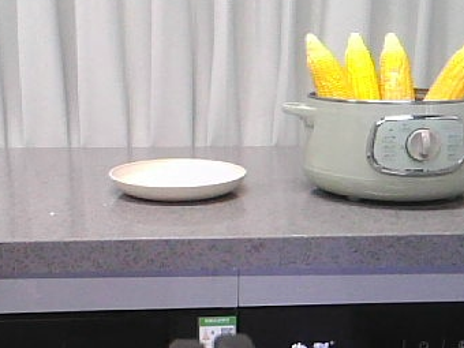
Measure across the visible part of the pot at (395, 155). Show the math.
Real size ≈ 12.1 cm
Edges: (394, 102), (397, 200)
Apparent size = √((397 − 394)² + (200 − 102)²) = 98 px
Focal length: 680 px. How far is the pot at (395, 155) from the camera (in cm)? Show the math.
Distance = focal length × real size ÷ apparent size = 680 × 12.1 ÷ 98 = 84.0 cm
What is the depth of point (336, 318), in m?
0.784
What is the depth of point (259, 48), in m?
1.308
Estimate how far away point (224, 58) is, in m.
1.288
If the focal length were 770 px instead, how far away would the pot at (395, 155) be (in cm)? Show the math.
Distance = focal length × real size ÷ apparent size = 770 × 12.1 ÷ 98 = 95.1 cm
